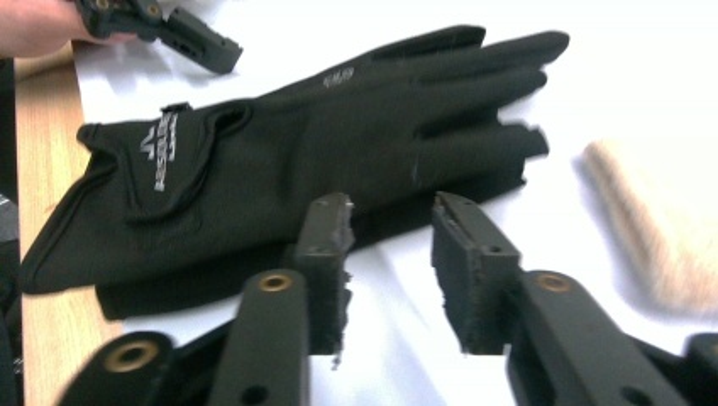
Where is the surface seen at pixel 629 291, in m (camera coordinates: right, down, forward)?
(0.100, 0.033, 0.135)

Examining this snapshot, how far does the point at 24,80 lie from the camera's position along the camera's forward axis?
0.249m

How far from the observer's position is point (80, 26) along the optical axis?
209 millimetres

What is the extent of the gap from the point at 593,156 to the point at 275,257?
5.35 inches

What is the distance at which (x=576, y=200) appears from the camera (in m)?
0.156

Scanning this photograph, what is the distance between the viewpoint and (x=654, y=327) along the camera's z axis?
0.121 metres

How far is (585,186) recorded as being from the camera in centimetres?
15.9

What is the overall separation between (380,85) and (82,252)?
14.0 centimetres

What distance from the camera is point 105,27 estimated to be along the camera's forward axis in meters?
0.182

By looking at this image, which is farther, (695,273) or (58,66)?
(58,66)

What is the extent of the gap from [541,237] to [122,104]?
24.0cm

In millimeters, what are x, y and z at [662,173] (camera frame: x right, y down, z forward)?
(112, -11, 135)

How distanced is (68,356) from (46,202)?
0.292ft

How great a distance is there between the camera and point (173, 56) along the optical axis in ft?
0.785

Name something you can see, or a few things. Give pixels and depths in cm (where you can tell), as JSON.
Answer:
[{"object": "black glove", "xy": [280, 159], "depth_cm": 15.4}, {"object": "knuckles", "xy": [336, 78]}]

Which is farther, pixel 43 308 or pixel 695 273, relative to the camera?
pixel 43 308

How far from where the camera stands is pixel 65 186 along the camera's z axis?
19.8 centimetres

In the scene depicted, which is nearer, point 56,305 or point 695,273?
point 695,273
